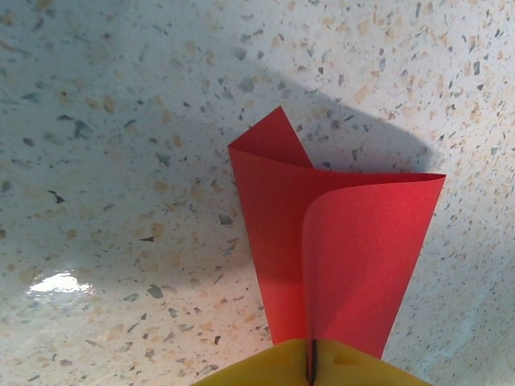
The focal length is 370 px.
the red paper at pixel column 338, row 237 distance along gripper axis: 3.5 centimeters.
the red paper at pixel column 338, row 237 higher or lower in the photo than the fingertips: Higher.
